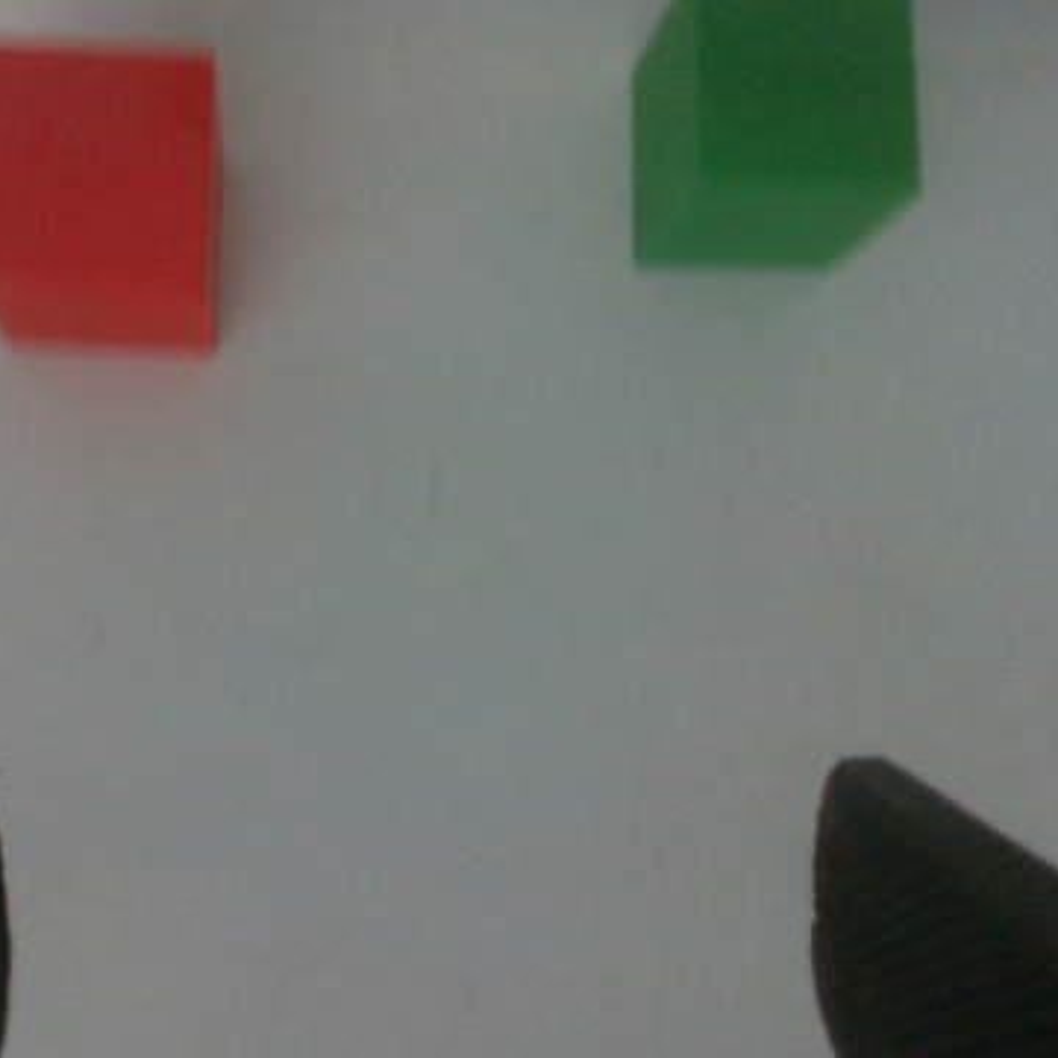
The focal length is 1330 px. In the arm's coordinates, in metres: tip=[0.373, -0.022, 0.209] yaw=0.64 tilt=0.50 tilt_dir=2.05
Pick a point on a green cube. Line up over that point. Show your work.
Green cube: pixel (771, 77)
Where the gripper would land: (326, 754)
Offset right in the picture ≈ 0.094 m
Offset up in the picture ≈ 0.136 m
Picture right, in the arm's axes = (cos(yaw), sin(yaw)) = (cos(0.64), sin(0.64)) = (0.802, 0.597)
Picture up, in the arm's axes = (-sin(yaw), cos(yaw)) = (-0.597, 0.802)
Move = offset right * picture right + offset up * picture up = 0.094 * (0.802, 0.597) + 0.136 * (-0.597, 0.802) = (-0.006, 0.165) m
Target = tip + move = (0.373, -0.022) + (-0.006, 0.165) = (0.367, 0.143) m
Distance to move = sqrt((-0.006)^2 + 0.165^2) = 0.165 m
Lined up to begin with (within 0.02 m)? 0.165 >= 0.02, so no
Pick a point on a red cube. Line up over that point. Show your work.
Red cube: pixel (92, 151)
Where the gripper would land: (326, 754)
Offset right in the picture ≈ -0.045 m
Offset up in the picture ≈ 0.124 m
Picture right, in the arm's axes = (cos(yaw), sin(yaw)) = (cos(0.64), sin(0.64)) = (0.802, 0.597)
Picture up, in the arm's axes = (-sin(yaw), cos(yaw)) = (-0.597, 0.802)
Move = offset right * picture right + offset up * picture up = -0.045 * (0.802, 0.597) + 0.124 * (-0.597, 0.802) = (-0.110, 0.073) m
Target = tip + move = (0.373, -0.022) + (-0.110, 0.073) = (0.263, 0.051) m
Distance to move = sqrt((-0.110)^2 + 0.073^2) = 0.132 m
Lined up to begin with (within 0.02 m)? 0.132 >= 0.02, so no
